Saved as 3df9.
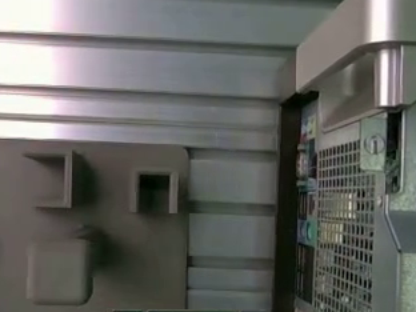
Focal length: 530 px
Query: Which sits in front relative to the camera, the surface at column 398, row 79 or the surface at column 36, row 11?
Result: the surface at column 398, row 79
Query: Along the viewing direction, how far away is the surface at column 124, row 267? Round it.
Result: 0.37 m
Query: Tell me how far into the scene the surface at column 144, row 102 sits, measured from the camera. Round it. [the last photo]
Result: 0.39 m
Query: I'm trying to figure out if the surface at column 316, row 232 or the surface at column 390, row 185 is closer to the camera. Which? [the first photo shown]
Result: the surface at column 390, row 185
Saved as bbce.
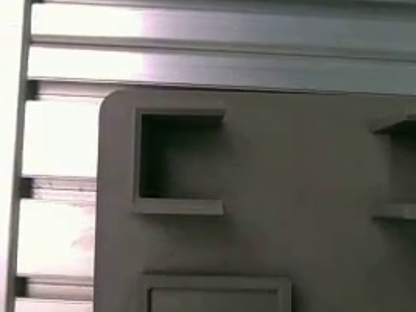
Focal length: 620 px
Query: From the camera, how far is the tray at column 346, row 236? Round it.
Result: 0.24 m
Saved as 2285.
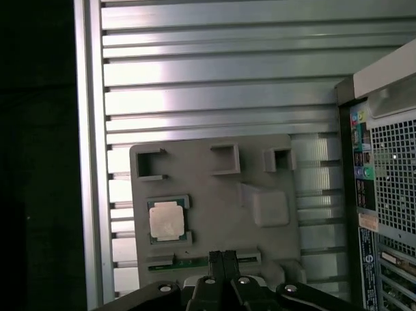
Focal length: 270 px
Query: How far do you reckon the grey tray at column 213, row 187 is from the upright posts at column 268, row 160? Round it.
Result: 0.08 m
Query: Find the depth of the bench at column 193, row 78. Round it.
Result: 0.37 m
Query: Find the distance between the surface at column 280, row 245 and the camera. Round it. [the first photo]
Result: 0.38 m
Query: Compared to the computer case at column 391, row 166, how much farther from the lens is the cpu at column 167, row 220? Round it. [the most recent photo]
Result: 0.05 m
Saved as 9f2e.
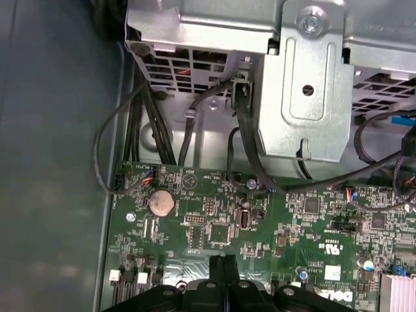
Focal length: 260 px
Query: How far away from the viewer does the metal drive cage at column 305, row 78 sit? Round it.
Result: 0.13 m
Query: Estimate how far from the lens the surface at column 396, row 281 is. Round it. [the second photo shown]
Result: 0.24 m
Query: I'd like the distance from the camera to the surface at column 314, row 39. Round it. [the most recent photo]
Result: 0.13 m
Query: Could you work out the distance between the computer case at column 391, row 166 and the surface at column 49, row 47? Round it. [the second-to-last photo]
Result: 1.37 m
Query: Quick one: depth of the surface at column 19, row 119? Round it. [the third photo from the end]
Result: 0.25 m
